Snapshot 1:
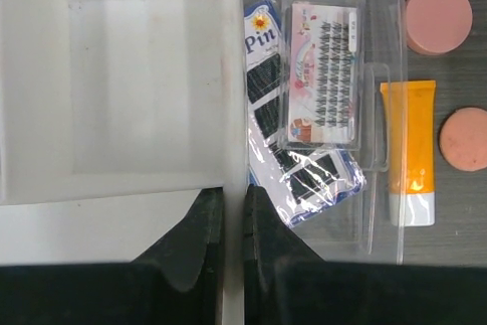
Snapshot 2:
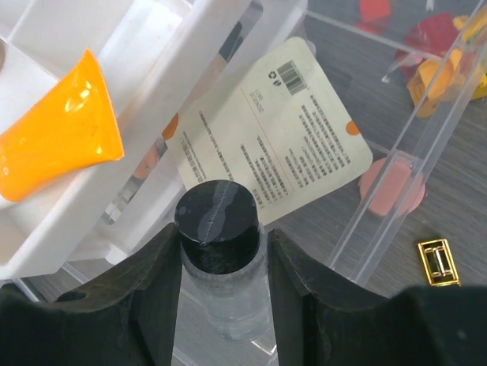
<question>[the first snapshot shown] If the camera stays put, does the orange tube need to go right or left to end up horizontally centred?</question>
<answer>Left</answer>
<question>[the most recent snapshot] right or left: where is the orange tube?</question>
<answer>Left</answer>
